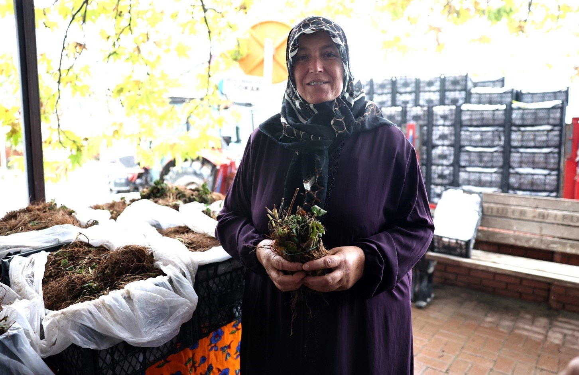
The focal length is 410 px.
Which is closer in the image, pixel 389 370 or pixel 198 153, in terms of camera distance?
pixel 389 370

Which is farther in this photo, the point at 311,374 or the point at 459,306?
the point at 459,306

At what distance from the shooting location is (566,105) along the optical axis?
17.3 ft

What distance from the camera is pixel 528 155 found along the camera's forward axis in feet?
18.0

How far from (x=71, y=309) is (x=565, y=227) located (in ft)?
13.8

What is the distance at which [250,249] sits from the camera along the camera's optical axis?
149cm

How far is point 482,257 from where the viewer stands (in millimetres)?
3961

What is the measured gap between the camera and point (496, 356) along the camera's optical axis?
3.15m

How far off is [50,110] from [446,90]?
5.38 meters

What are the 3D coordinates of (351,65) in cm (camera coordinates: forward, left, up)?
(160, -24, 48)

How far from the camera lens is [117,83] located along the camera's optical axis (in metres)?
4.18

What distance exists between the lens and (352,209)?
1.41 m

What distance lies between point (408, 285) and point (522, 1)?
3.91 m

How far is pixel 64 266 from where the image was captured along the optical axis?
1.77 m

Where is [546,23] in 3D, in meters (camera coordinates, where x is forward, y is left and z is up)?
(4.35, -2.73, 1.74)

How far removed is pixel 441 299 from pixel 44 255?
374cm

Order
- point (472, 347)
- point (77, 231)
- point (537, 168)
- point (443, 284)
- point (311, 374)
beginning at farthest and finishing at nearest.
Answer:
point (537, 168), point (443, 284), point (472, 347), point (77, 231), point (311, 374)

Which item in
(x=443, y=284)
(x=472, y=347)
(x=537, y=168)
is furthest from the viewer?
(x=537, y=168)

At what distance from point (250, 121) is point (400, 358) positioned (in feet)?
23.0

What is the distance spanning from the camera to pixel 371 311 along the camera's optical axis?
1441mm

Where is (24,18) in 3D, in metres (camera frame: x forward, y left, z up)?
(2.71, 1.75, 1.12)

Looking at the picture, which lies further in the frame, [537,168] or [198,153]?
[537,168]

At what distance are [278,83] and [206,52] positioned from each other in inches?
39.8
